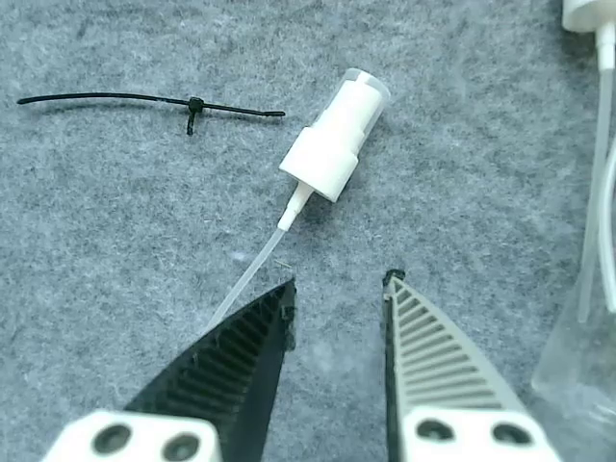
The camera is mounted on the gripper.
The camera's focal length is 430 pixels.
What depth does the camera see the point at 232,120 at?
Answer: 168 mm
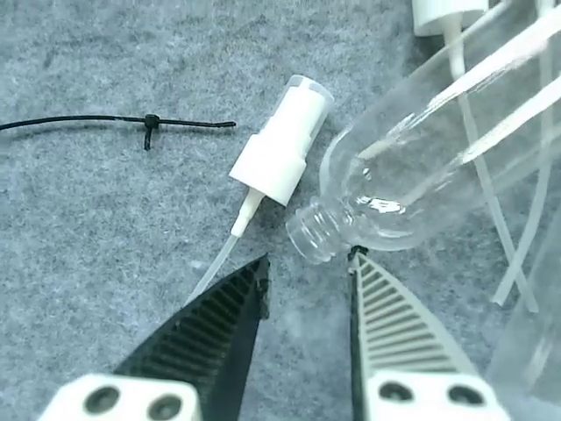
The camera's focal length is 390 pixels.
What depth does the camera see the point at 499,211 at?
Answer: 134 mm
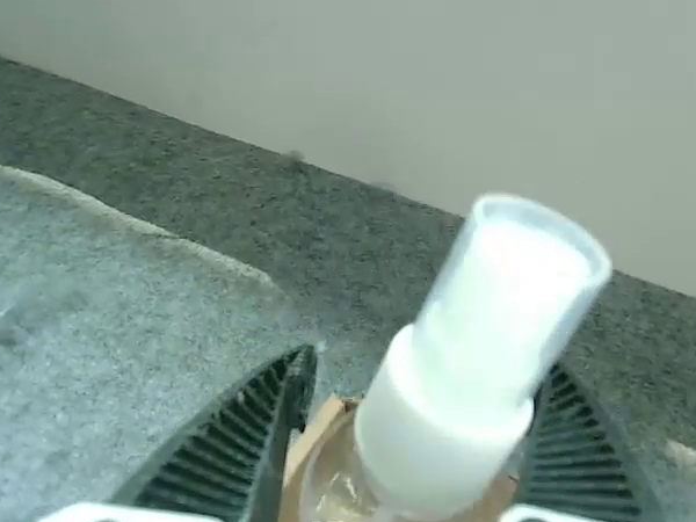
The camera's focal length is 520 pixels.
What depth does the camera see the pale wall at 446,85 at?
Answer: 263 mm
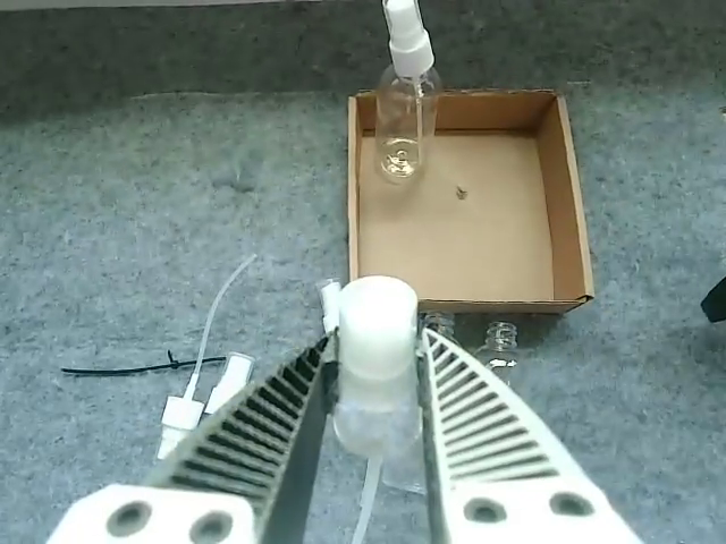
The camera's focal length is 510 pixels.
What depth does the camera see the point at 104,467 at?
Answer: 331 mm
